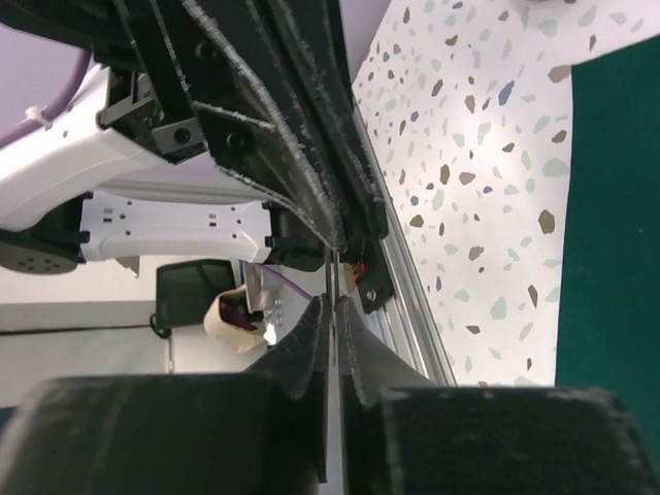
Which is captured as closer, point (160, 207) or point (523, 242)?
point (523, 242)

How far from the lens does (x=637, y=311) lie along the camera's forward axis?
25.1cm

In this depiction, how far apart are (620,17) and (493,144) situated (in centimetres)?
12.4

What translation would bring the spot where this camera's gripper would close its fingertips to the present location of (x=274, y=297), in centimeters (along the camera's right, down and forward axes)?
(-14.8, 8.5, 80.8)

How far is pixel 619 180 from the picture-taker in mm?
263

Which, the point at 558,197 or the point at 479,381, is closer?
the point at 558,197

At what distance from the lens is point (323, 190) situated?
0.100 m

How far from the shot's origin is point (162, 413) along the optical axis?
0.103 ft

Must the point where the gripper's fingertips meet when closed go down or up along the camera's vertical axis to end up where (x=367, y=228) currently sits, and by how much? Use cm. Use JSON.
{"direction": "up", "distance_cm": 2.4}

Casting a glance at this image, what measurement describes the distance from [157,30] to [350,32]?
53.5 centimetres

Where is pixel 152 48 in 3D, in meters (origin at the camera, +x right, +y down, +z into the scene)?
(-0.066, -0.073, 0.143)

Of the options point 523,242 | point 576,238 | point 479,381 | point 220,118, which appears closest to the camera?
point 220,118

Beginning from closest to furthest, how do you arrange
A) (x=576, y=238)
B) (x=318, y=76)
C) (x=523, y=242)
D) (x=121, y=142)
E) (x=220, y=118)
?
(x=318, y=76) < (x=220, y=118) < (x=121, y=142) < (x=576, y=238) < (x=523, y=242)

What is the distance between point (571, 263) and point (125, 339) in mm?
2553

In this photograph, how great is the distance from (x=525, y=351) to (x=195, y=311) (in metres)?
2.270

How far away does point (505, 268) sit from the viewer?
1.148 ft

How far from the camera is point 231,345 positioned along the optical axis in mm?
2201

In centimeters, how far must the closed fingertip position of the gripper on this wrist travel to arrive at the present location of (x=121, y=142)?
20.5

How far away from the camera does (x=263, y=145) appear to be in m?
0.132

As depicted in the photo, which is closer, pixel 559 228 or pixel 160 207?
pixel 559 228

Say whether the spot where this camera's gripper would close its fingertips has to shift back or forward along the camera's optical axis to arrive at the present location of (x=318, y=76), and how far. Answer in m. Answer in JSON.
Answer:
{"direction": "back", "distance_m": 0.048}

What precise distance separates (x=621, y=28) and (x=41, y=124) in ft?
1.325

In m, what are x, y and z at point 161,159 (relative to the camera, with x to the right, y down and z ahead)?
(-0.125, -0.067, 0.286)

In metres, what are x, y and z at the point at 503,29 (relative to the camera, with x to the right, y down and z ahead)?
(0.147, -0.199, 0.355)

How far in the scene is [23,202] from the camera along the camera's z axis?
321mm

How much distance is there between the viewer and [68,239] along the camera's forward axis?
390 millimetres

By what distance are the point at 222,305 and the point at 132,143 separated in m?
1.922
